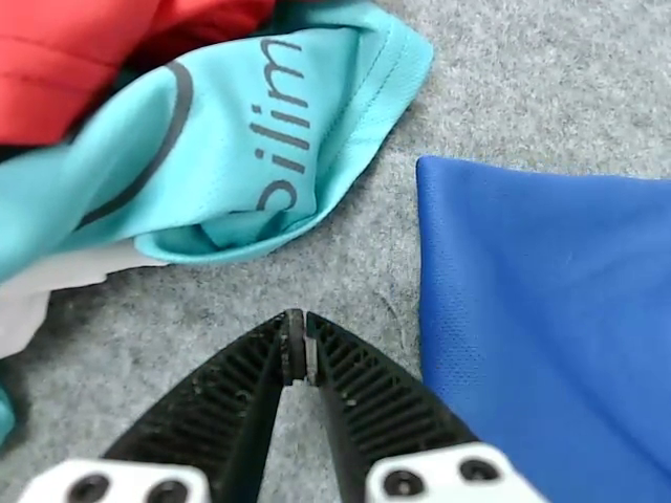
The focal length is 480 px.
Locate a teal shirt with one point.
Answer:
(241,147)

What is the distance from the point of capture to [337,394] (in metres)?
0.097

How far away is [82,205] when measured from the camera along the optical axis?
0.107 metres

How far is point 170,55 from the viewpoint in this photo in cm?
12.9

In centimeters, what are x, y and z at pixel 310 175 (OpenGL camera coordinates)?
(-0.3, 2.0, -13.6)

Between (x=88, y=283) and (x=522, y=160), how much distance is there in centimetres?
16.0

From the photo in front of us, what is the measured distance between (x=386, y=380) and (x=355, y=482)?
25mm

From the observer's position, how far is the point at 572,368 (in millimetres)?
168

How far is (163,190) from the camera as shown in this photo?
0.384 ft

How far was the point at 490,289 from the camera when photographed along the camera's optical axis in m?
0.167

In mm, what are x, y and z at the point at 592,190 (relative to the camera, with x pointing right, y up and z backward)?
(102, 21, -180)

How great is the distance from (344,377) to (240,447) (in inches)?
1.09

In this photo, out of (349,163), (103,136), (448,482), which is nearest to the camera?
(448,482)

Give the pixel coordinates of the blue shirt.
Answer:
(545, 314)

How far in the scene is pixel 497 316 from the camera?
165 millimetres

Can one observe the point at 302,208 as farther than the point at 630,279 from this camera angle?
No

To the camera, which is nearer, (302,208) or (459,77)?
(302,208)

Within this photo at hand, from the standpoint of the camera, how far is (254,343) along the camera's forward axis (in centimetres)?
11.8

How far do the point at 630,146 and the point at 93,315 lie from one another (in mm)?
211
